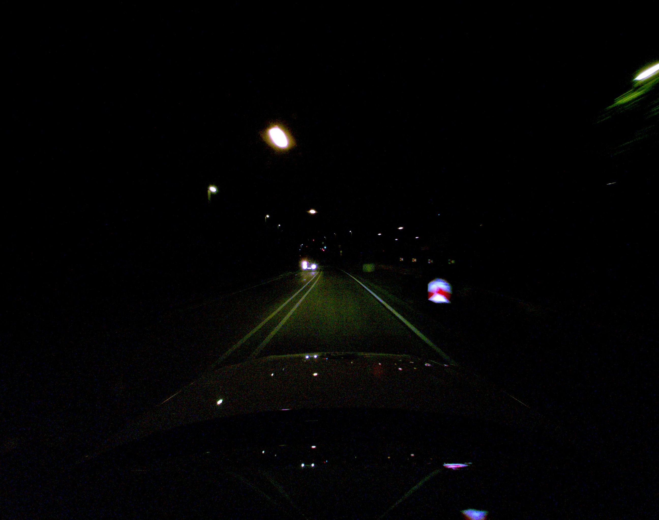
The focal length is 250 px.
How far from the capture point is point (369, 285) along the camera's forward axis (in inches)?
572

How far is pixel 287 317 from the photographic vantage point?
22.2ft

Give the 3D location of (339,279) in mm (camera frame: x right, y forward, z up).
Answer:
(398, 19908, -1661)

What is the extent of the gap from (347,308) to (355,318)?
1.45m

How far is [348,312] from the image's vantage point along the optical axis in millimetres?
7311

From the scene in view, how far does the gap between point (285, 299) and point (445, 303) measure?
582 centimetres

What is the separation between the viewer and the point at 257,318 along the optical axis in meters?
6.72

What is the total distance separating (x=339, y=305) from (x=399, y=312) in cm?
215

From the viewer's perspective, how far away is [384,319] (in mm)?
6458

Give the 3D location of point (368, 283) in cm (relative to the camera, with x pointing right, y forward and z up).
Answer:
(219, 1576, -155)

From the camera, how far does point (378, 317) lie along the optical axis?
6544 millimetres

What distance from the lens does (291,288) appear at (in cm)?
1368

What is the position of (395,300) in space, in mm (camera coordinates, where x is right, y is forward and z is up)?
(2181, 8684, -1450)

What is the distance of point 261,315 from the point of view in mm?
7057

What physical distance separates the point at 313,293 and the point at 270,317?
184 inches

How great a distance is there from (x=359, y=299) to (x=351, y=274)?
16.6m

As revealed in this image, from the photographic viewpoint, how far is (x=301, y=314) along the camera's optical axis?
276 inches
